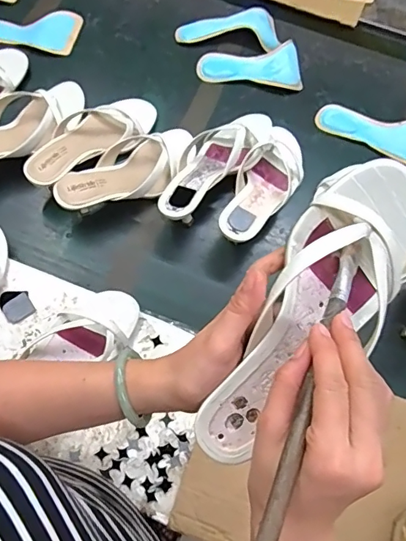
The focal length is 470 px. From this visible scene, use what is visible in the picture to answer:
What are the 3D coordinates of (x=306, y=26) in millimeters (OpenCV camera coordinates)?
(187, -445, 904)

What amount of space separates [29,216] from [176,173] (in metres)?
0.231

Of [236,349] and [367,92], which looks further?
[367,92]

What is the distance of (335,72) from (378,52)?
10.2 cm

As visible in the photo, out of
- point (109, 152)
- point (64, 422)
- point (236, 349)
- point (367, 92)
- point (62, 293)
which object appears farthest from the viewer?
point (367, 92)

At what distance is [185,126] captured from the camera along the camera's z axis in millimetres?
794

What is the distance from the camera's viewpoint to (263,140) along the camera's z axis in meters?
0.743

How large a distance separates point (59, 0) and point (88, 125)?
0.983 feet

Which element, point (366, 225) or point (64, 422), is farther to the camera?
point (64, 422)

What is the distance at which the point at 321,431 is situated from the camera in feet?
0.832

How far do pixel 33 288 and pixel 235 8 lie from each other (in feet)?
2.102

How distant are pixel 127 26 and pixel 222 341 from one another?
758 mm

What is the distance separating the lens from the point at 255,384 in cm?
33.3

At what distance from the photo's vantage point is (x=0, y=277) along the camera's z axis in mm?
618

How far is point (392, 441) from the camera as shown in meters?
0.601

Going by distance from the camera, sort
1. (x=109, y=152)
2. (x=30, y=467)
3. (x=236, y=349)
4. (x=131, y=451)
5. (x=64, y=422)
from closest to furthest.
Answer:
1. (x=30, y=467)
2. (x=236, y=349)
3. (x=64, y=422)
4. (x=131, y=451)
5. (x=109, y=152)

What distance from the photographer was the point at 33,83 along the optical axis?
0.764 meters

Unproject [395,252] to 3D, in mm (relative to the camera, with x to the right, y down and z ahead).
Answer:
(136, -12, 347)

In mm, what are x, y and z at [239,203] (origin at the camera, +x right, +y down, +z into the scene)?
(51, -95, 682)

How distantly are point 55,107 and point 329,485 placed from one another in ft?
2.217

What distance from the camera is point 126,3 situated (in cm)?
88.7

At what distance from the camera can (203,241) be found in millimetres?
720

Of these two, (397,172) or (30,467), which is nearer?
(30,467)
